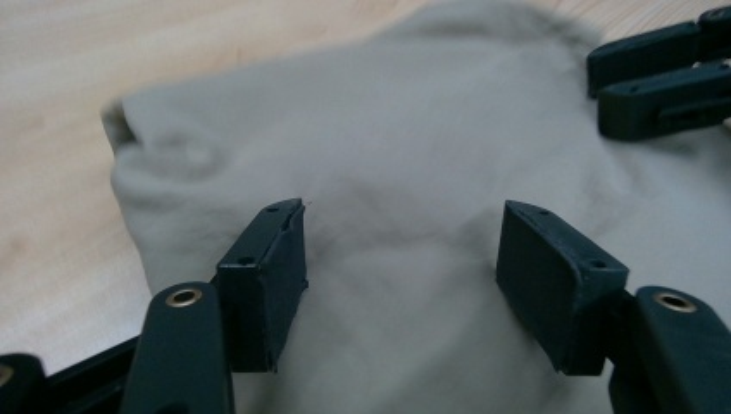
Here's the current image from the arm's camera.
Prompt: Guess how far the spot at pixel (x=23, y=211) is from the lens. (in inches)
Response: Roughly 6 inches.

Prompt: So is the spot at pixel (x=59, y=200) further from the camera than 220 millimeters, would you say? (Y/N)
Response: N

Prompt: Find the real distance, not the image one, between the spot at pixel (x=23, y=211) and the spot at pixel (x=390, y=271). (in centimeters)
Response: Approximately 15 centimeters.

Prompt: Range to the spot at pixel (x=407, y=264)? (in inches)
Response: Roughly 6 inches.

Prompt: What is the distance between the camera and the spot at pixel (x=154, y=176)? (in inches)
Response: About 6 inches from the camera.

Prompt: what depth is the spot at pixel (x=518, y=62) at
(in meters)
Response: Estimated at 0.21 meters.

